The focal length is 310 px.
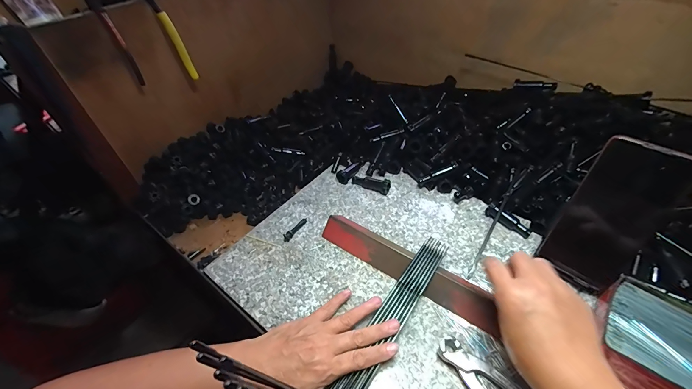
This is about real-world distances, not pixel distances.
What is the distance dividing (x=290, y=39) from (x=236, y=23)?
0.507 ft

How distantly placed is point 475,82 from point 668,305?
0.50 meters

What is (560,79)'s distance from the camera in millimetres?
541

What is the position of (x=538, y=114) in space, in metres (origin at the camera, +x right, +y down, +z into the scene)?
(0.312, -0.130, 0.501)

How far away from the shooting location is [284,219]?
0.50 metres

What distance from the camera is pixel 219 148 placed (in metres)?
0.61

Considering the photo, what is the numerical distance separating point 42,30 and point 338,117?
442mm

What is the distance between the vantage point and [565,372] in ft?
0.75

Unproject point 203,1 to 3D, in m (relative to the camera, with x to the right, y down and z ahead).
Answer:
(-0.239, -0.323, 0.519)

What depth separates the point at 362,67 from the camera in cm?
81.9

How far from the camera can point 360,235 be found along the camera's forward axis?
43.7 centimetres

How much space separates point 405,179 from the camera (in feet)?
1.82

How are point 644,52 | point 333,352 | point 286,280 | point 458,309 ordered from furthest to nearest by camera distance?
point 644,52 → point 286,280 → point 458,309 → point 333,352

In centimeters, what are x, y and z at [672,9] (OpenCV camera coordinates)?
(45.4, -25.7, 43.2)

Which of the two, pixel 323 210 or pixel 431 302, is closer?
pixel 431 302

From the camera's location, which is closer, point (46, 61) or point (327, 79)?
point (46, 61)

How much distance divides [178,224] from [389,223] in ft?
1.19

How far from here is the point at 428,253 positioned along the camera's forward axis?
15.64 inches

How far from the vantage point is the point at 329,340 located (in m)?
0.33

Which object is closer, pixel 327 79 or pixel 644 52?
pixel 644 52

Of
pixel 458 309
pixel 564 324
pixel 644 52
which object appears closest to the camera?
pixel 564 324

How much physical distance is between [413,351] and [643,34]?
0.56 meters

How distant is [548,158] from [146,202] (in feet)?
2.23
